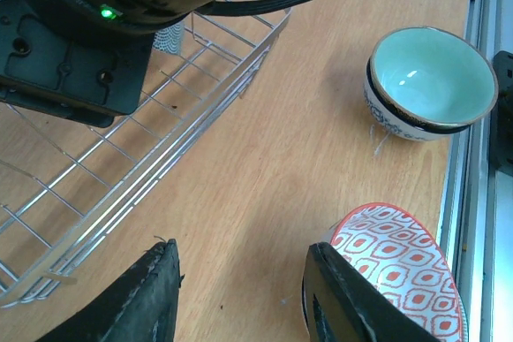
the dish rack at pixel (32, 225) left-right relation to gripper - Left.
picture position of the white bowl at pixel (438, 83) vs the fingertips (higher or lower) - Higher.
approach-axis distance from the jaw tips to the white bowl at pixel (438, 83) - 29cm.
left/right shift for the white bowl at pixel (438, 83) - Right by 21cm.
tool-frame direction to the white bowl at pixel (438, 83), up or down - Down.
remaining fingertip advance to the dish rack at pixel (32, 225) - 15cm.
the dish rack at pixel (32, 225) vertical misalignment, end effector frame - Down by 12cm.
